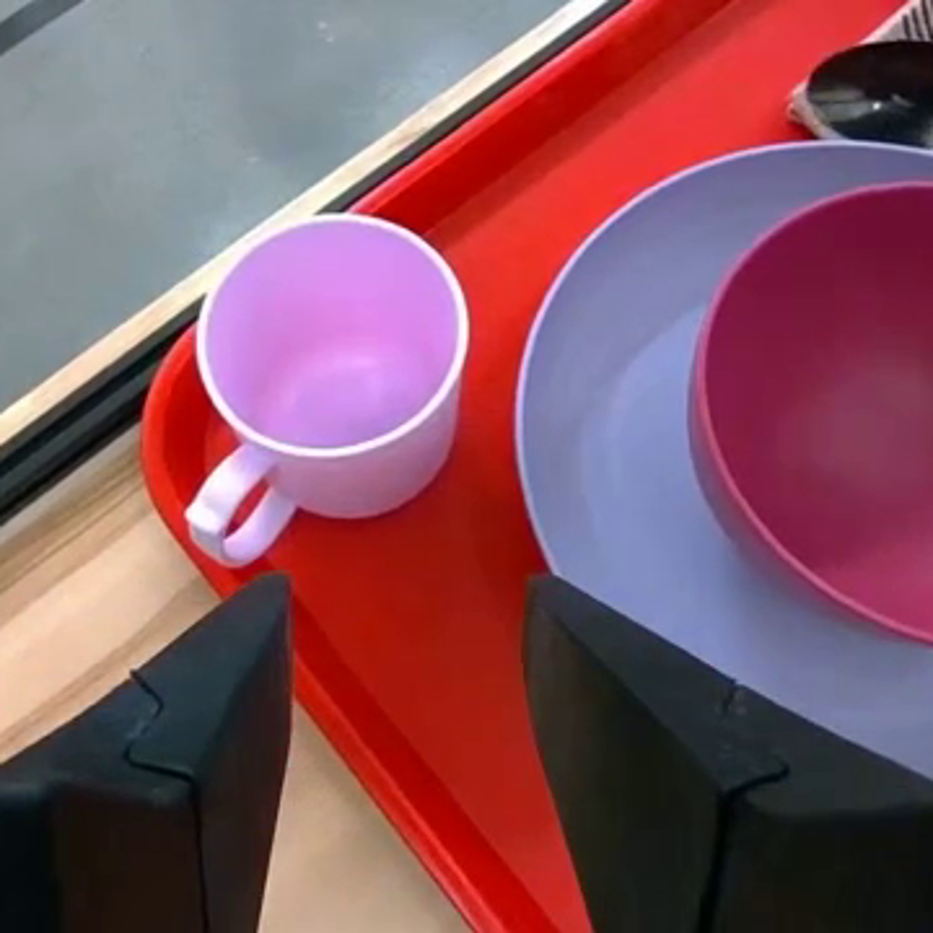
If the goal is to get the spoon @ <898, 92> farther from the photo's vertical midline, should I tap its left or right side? left
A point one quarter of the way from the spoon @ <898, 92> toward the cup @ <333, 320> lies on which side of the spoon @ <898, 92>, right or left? left
